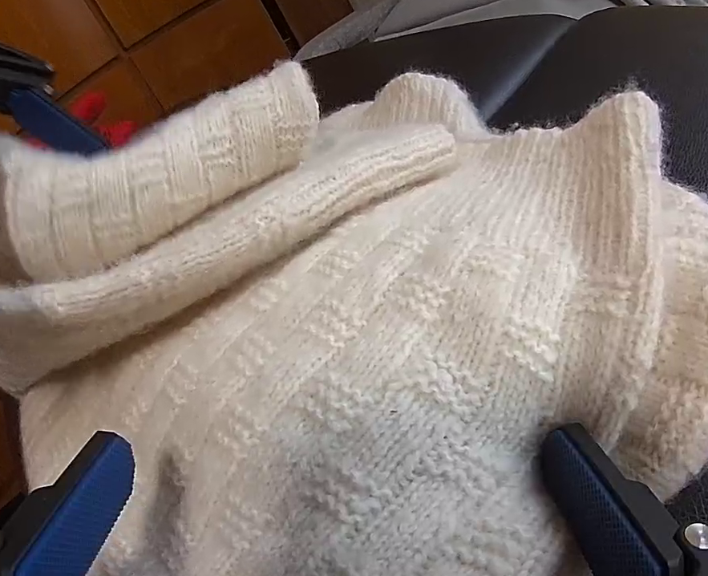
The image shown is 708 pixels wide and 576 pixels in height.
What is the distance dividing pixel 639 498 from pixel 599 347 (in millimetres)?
40

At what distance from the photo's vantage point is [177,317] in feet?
0.51

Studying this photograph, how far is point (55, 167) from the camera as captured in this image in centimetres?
14.4

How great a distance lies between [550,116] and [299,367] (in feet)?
0.72

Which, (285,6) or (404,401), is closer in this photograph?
(404,401)

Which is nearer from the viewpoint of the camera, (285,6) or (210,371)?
(210,371)

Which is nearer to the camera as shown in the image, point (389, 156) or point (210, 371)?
point (210, 371)

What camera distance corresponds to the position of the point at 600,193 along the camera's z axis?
0.13m

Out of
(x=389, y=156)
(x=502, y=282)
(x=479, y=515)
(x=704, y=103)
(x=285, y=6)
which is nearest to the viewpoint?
(x=479, y=515)

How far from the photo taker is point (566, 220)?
13.3 cm

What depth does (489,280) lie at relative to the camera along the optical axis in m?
0.12

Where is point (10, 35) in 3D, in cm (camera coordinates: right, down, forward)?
(-80.0, -59.6, 84.4)

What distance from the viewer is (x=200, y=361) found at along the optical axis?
14.0 centimetres

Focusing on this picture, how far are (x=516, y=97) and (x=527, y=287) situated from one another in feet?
0.72

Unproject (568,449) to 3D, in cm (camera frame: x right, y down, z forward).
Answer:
(4.5, 3.3, 9.3)

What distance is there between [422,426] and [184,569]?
0.225 feet

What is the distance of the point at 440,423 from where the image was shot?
10.6 cm

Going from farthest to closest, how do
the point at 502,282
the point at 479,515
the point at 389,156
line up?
the point at 389,156, the point at 502,282, the point at 479,515

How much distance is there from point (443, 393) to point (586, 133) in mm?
99

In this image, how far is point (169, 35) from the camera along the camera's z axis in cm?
110.0

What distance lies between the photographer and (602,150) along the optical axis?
0.446 feet

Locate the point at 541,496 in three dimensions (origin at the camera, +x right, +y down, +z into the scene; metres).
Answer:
(0.041, 0.045, 0.095)

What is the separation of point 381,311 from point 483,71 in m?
0.29
